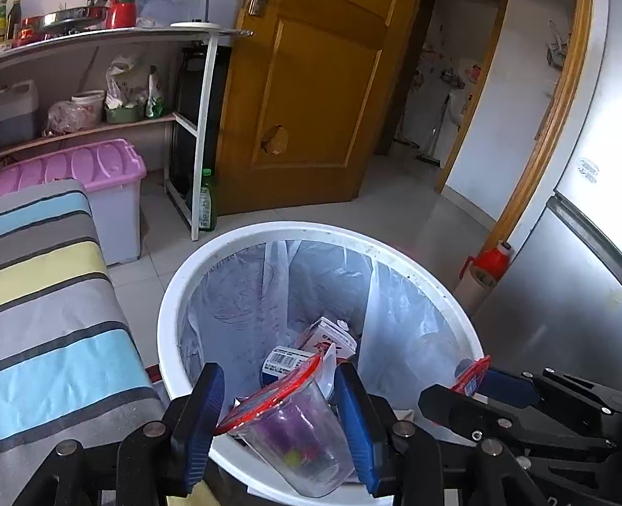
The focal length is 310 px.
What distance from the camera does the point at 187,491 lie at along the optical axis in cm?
5.5

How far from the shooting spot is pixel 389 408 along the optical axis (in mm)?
86

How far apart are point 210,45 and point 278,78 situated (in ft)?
1.160

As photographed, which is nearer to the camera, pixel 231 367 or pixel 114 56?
pixel 231 367

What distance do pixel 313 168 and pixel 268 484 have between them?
1.339 m

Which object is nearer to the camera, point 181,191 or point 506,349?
point 506,349

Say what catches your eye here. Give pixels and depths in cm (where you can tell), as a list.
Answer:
- white lined trash bin (319,231): 29.6 cm
- clear plastic cup (302,445)
- wooden door (314,81): 107.5 cm
- loaded metal shelf (85,41)
- milk carton (329,336): 30.4 cm
- steel cabinet (558,316)

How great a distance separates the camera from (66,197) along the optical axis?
248mm

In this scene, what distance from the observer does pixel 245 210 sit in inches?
49.99

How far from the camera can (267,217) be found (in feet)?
4.241

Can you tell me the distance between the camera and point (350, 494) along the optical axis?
0.110m

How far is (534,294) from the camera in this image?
54.1 cm

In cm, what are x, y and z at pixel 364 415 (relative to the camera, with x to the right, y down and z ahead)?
(1.7, 4.8, 8.1)

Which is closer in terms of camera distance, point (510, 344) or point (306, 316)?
point (306, 316)

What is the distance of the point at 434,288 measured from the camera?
268mm

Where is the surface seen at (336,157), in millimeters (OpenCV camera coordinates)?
(126, -449, 1399)

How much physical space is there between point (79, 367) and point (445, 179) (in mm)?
2634

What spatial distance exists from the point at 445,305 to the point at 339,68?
1159 millimetres
